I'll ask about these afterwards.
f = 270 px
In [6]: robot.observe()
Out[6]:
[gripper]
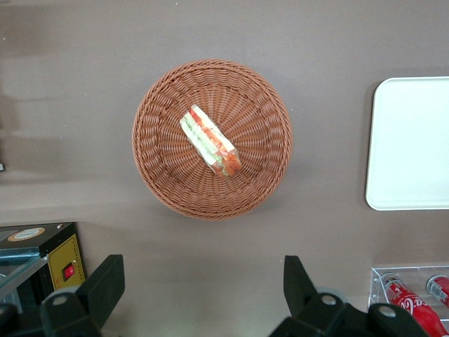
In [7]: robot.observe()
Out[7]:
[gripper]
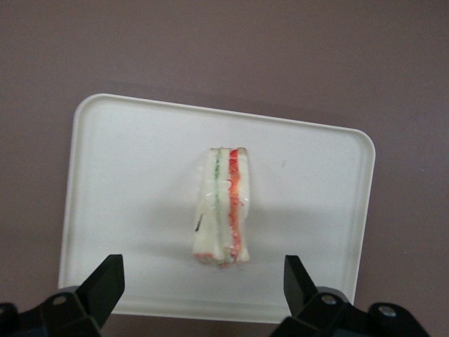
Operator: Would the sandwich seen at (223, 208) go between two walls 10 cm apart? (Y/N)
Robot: Y
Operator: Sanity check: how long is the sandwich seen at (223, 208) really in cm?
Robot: It comes to about 13.7 cm.
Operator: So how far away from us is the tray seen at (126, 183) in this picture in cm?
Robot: About 33.3 cm.
